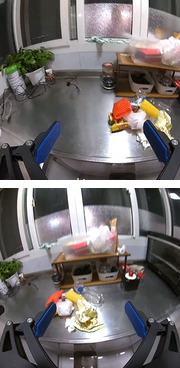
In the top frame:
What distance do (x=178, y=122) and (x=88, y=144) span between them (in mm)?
444

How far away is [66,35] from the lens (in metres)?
0.618

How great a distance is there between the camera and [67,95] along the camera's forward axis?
0.591 meters

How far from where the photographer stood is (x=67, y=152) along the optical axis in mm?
310

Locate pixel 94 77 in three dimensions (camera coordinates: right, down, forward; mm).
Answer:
(36, -89, 740)

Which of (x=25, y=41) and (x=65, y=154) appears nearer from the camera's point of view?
(x=65, y=154)

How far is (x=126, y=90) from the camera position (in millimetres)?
571

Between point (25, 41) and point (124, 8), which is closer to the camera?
point (124, 8)

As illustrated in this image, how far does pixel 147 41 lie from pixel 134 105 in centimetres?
30.8

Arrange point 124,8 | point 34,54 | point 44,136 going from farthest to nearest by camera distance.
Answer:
point 34,54 → point 124,8 → point 44,136

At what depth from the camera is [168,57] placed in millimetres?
382

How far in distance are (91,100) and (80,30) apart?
1.542 ft

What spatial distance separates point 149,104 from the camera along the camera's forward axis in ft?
1.140

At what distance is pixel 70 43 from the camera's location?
659 mm

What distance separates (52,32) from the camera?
61.9cm

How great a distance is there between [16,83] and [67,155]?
0.638 m

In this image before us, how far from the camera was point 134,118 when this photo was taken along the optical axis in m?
0.335

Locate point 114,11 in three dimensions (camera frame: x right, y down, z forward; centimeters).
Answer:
(14.1, -52.6, 50.8)

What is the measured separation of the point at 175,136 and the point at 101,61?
2.123 feet

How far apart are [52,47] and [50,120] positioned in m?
0.537

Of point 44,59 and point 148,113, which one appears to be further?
point 44,59

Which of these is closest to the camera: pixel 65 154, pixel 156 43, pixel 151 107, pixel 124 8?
pixel 65 154

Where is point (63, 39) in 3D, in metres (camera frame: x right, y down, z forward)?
(-0.195, -0.353, 0.640)
